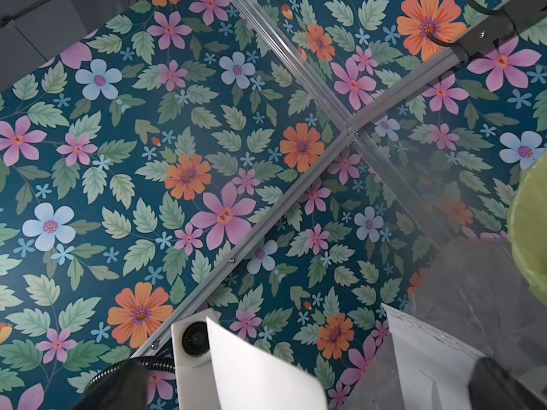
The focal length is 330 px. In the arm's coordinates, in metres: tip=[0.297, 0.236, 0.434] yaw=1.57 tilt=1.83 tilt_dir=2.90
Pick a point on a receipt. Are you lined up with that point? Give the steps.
Receipt: pixel (271, 400)
Spot straight below the gripper: (314, 391)
Gap right in the picture ≈ -0.021 m
Gap up in the picture ≈ 0.016 m, ignoring height (the point only appears below the landing spot because of the viewpoint)
Picture right, in the arm's axes = (cos(yaw), sin(yaw)) = (cos(1.57), sin(1.57)) = (0.001, 1.000)
Picture up, in the arm's axes = (-sin(yaw), cos(yaw)) = (-1.000, 0.001)
Move = gap right × picture right + gap up × picture up = -0.021 × (0.001, 1.000) + 0.016 × (-1.000, 0.001) = (-0.016, -0.021) m
New position = tip + move = (0.297, 0.236) + (-0.016, -0.021) = (0.281, 0.215) m
Length of the move = √((-0.016)² + (-0.021)²) = 0.026 m
Lined up (within 0.02 m)? 0.026 ≥ 0.02, so no
